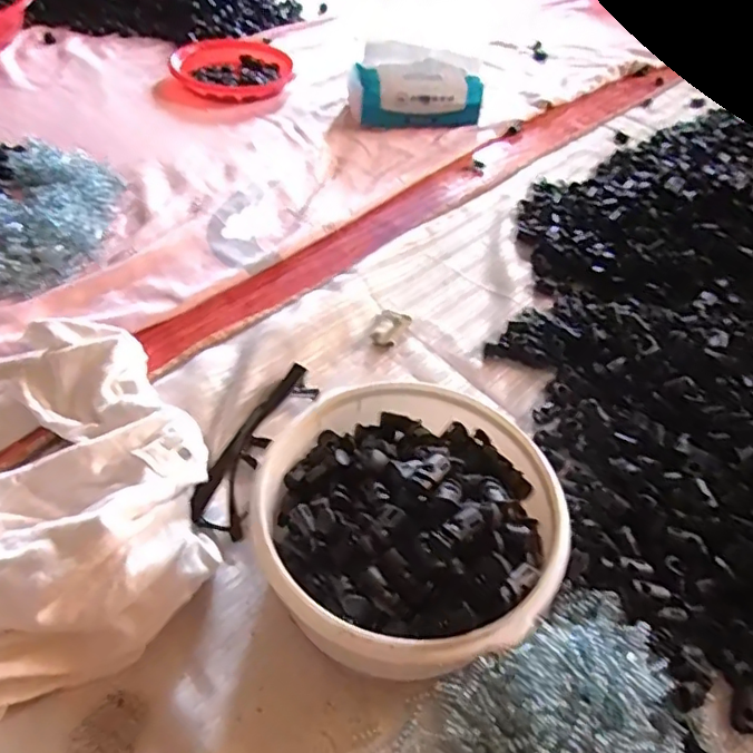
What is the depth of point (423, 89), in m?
0.755
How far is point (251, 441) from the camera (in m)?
0.408
